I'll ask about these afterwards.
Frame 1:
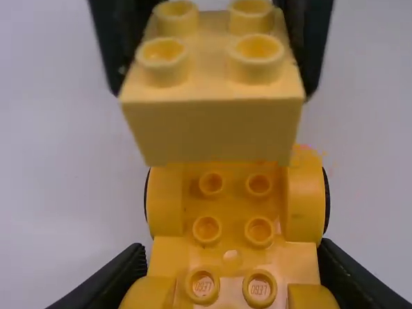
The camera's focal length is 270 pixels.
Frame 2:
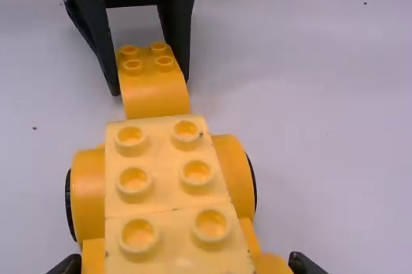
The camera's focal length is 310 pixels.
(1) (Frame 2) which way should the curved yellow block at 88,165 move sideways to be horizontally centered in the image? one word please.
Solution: right
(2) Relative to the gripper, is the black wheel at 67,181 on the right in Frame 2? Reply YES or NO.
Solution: NO
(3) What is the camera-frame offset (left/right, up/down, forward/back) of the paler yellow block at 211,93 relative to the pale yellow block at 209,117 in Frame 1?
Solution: 0mm to the right; 4mm up; 2mm back
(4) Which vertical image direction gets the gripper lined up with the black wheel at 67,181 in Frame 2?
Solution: up
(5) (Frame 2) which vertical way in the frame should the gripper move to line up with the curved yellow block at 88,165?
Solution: up
